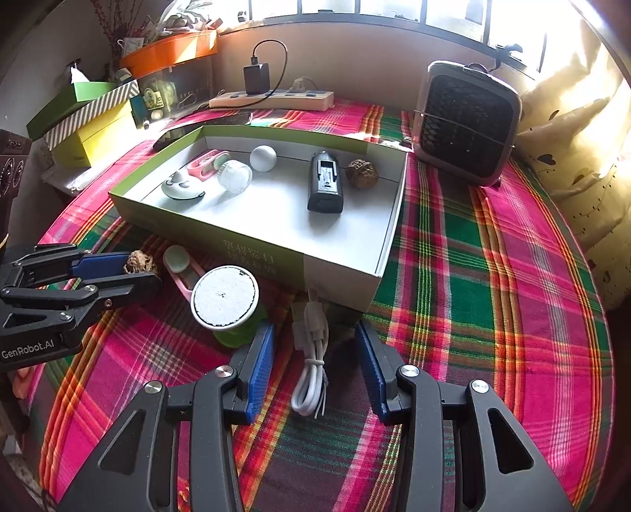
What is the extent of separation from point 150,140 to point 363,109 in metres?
0.405

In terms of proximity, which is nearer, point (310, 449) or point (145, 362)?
point (310, 449)

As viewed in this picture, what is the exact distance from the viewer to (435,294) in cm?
14.1

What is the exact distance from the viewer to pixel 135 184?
0.608 feet

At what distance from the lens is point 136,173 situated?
0.182 m

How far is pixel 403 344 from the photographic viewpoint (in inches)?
4.81

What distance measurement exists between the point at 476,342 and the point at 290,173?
0.207 meters

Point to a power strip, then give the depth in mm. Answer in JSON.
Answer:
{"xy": [272, 98], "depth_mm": 368}

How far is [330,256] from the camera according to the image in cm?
15.8

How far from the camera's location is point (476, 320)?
12.9cm

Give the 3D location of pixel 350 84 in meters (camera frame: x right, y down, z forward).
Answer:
(0.081, -0.404, 0.430)

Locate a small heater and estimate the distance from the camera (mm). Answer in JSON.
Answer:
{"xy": [467, 121], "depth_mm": 180}

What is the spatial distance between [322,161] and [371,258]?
3.71 inches

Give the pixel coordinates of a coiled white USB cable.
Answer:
(312, 355)

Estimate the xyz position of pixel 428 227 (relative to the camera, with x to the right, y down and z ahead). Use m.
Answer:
(0.093, -0.030, 0.181)

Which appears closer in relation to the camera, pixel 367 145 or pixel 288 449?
pixel 288 449

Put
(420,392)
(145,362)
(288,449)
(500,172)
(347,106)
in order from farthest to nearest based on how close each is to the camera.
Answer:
1. (347,106)
2. (500,172)
3. (145,362)
4. (288,449)
5. (420,392)

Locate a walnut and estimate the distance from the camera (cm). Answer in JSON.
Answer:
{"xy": [362, 173], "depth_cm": 18.7}

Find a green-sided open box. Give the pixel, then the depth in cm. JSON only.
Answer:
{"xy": [252, 243], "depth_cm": 12.1}

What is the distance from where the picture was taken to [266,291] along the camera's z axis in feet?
0.468

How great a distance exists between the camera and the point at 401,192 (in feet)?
0.479

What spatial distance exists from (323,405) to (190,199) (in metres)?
0.199
